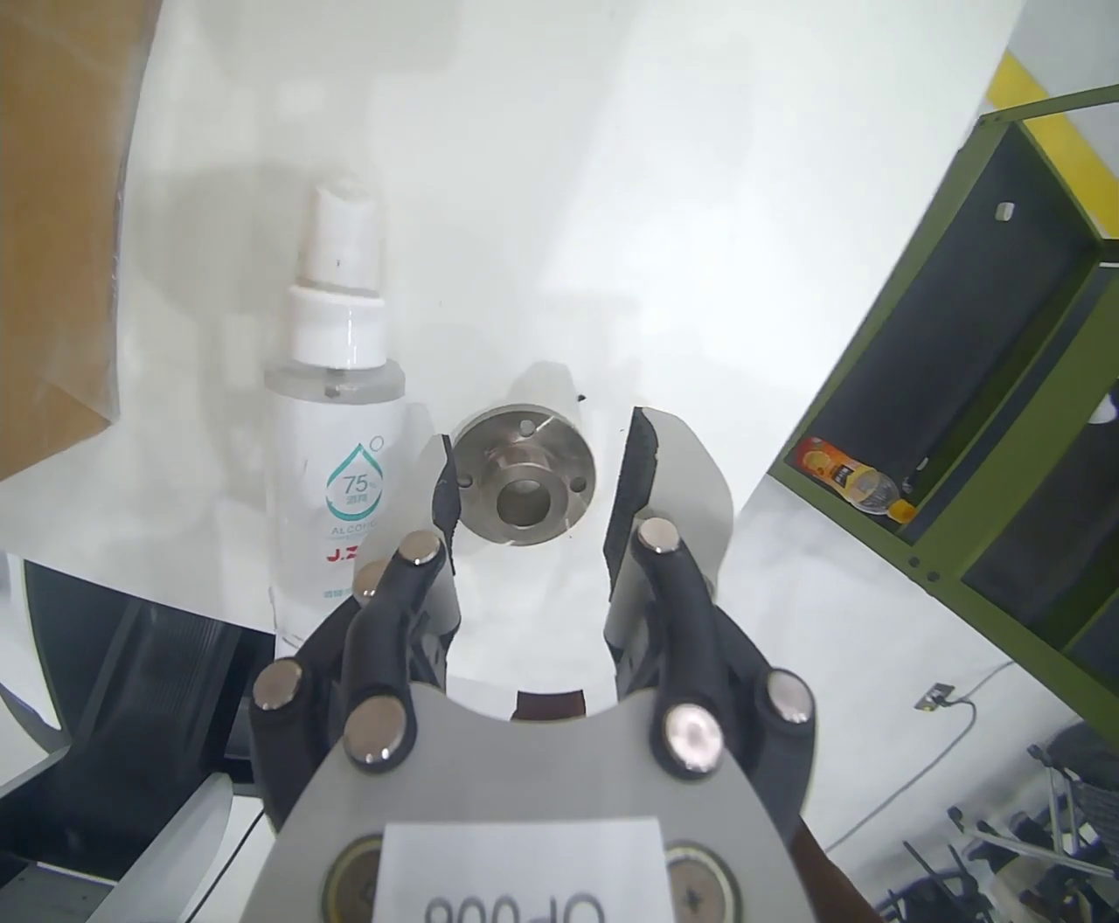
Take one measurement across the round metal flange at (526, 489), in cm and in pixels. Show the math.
Actual size ≈ 5.2 cm
Endpoints: (517, 404), (533, 543)
Size in the image = √((533 - 517)² + (543 - 404)²) = 140 px
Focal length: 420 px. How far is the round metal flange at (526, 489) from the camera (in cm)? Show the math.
Depth = focal length × actual size / size in the image = 420 × 5.2 / 140 = 15.6 cm
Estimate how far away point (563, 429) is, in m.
0.146
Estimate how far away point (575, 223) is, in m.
0.131
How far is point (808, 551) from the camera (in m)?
0.986
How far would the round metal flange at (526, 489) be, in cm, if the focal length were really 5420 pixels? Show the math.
Depth = focal length × actual size / size in the image = 5420 × 5.2 / 140 = 201.3 cm
